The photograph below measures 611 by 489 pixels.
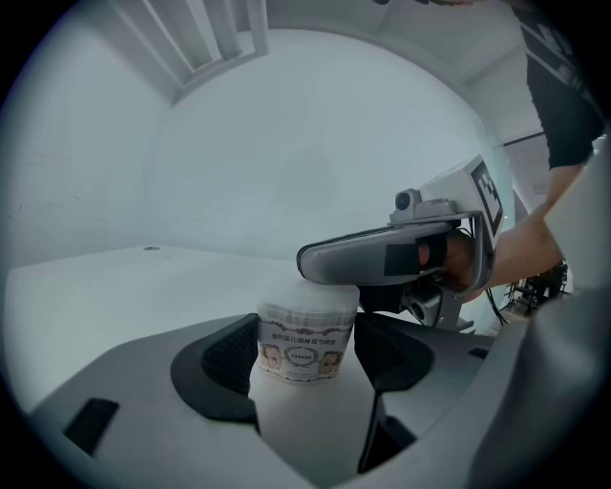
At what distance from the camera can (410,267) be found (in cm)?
7.2

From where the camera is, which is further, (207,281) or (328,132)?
(328,132)

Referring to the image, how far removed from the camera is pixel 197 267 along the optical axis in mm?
335

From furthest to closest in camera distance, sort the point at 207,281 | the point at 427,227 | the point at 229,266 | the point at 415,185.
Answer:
the point at 415,185 → the point at 229,266 → the point at 207,281 → the point at 427,227

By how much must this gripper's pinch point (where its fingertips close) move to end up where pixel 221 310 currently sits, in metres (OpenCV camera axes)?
(-0.150, 0.059, 0.100)

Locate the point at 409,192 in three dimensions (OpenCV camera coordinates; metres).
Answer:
(0.100, -0.051, 0.120)

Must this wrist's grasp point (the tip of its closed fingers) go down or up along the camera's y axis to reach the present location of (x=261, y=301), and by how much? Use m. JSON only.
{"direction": "up", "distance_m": 0.020}

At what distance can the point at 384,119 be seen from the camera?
565mm

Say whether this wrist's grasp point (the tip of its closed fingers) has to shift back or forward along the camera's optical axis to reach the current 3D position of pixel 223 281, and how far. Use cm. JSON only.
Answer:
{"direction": "forward", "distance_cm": 19.2}

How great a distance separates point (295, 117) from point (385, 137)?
45.0 cm

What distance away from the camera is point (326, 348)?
0.08 meters

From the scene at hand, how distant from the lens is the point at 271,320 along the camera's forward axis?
7.7cm

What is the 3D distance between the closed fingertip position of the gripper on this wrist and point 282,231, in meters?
0.49

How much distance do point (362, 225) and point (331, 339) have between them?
0.59 metres

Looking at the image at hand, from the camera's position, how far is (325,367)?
81mm

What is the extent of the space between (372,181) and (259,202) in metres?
0.51

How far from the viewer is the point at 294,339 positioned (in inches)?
3.01

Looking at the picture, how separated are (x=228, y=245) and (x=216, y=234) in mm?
76

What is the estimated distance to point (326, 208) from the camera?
58.2cm

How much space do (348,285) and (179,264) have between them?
1.504 ft

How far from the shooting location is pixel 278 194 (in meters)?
0.56

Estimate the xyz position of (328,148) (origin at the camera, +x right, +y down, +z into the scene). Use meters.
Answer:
(0.097, -0.420, 0.561)

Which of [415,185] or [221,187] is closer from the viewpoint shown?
[221,187]

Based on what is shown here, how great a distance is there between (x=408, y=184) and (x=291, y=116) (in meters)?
0.65

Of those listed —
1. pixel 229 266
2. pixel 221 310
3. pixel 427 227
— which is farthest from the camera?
pixel 229 266

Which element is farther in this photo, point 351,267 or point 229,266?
point 229,266

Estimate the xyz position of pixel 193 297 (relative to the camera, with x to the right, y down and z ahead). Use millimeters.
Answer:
(-209, 98, 216)
